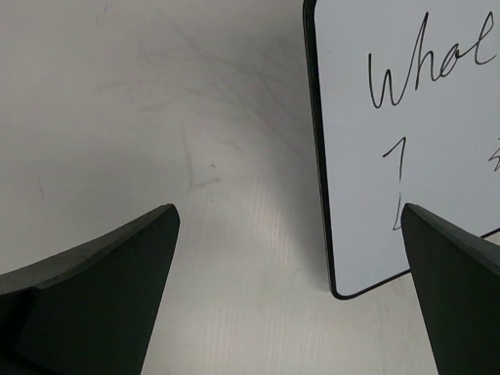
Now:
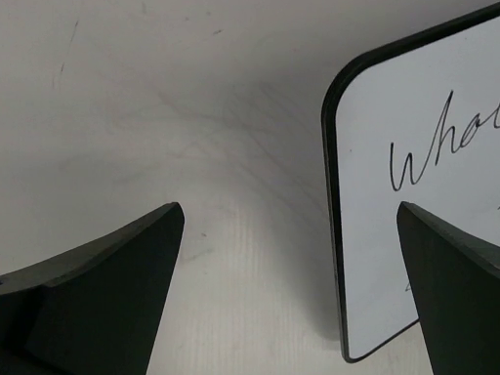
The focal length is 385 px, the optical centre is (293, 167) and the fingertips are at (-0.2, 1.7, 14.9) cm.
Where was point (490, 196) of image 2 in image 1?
[478, 145]
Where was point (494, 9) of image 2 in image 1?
out of view
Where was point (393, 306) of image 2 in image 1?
[382, 254]
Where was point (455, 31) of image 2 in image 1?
out of view
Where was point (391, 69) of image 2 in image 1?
out of view
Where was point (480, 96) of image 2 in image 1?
[458, 26]
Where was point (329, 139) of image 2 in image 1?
[310, 49]
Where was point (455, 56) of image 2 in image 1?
out of view
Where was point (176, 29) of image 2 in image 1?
out of view
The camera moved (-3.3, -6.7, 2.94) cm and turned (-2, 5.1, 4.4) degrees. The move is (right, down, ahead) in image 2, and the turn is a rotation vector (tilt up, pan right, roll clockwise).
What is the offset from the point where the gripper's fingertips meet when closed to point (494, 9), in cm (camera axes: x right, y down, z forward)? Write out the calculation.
In image 1: out of view, so can't triangulate
Depth ≈ 19.1 cm
Right of the camera ≈ 10.1 cm
Down from the camera ≈ -8.0 cm
Offset = (right, down, depth) − fingertips = (10.1, -8.0, 19.1) − (-0.2, 1.7, 14.9) = (10.3, -9.7, 4.2) cm
Is that point where the fingertips would close? no
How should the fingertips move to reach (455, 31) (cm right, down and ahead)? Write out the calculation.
In image 1: out of view, so can't triangulate
Depth ≈ 18.4 cm
Right of the camera = (x − centre x) × depth / focal length = (455 − 293) × 18.4 / 385 = 7.7 cm
Down from the camera = (y − centre y) × depth / focal length = (31 − 167) × 18.4 / 385 = -6.5 cm
Offset = (right, down, depth) − fingertips = (7.7, -6.5, 18.4) − (-0.2, 1.7, 14.9) = (7.9, -8.2, 3.5) cm
Is that point where the fingertips would close? no
